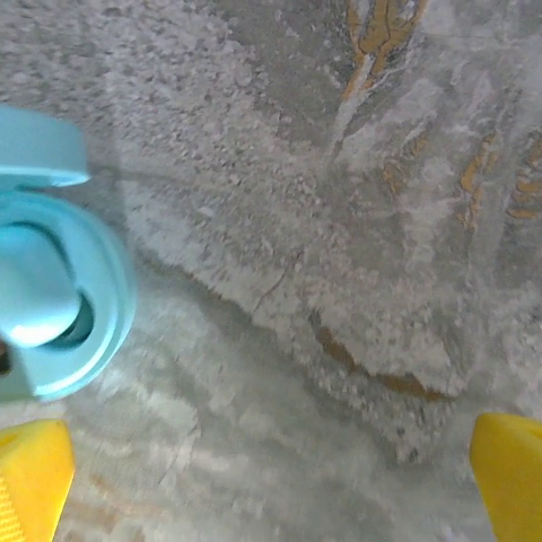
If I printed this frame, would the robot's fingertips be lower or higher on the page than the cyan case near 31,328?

lower

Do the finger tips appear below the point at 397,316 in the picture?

yes

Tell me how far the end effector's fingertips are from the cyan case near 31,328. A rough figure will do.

5 centimeters

